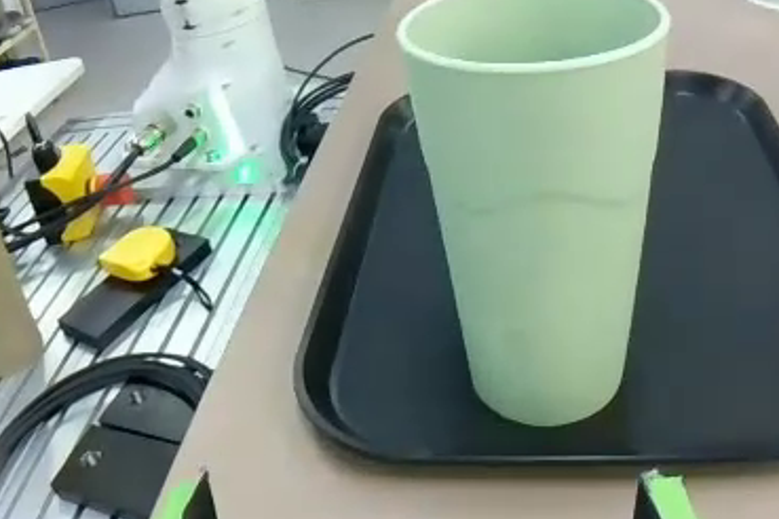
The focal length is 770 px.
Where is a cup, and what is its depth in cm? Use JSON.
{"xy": [535, 199], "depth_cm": 23.0}
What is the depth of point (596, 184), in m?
0.227
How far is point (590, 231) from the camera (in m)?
0.239
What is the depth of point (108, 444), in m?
0.511
